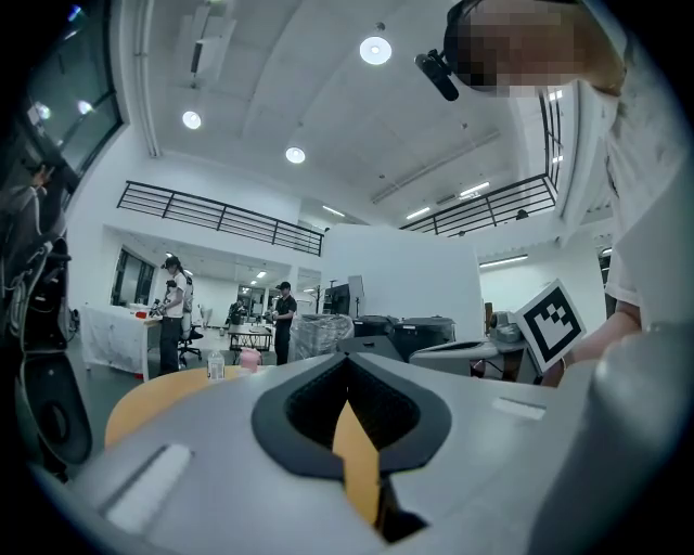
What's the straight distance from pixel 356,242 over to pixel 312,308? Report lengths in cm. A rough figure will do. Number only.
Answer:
321
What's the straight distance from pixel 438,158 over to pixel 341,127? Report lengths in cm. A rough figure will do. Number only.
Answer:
335
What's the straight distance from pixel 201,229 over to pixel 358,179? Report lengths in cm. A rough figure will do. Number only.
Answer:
536
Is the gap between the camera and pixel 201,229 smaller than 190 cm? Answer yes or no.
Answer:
No.
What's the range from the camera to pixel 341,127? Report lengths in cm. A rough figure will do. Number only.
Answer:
367
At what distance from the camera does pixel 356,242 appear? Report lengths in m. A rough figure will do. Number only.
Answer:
3.75
